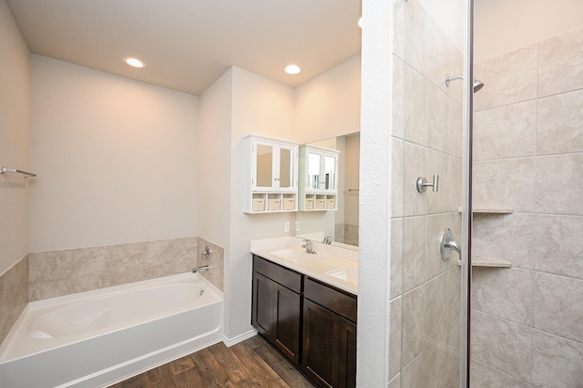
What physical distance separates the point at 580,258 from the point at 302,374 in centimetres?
187

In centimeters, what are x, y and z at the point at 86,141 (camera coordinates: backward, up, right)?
(-241, 52, -205)

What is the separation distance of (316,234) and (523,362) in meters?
1.62

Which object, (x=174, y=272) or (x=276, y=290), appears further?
(x=174, y=272)

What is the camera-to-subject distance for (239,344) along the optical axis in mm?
2283

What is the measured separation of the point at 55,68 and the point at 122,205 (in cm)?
139

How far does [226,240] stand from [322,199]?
104 cm

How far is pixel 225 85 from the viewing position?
2.45 metres

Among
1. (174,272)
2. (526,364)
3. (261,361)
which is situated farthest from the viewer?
(174,272)

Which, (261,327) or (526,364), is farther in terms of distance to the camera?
(261,327)

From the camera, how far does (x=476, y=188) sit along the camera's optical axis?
1.47m

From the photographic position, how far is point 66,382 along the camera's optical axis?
65.5 inches

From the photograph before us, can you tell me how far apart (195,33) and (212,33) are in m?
0.13

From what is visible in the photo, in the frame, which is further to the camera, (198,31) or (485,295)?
(198,31)

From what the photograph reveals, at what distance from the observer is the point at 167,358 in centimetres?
205

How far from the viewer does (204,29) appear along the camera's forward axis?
5.94 feet

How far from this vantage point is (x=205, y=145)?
2854 millimetres

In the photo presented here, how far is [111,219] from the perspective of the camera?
253cm

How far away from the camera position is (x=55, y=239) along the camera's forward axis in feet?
7.40

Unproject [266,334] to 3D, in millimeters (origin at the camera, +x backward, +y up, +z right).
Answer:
(-2212, -1312, -229)

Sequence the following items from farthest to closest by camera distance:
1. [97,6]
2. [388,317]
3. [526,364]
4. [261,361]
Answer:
[261,361] > [97,6] > [526,364] > [388,317]

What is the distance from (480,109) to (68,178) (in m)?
3.45

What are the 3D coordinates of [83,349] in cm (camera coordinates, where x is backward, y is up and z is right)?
(-173, -113, -150)
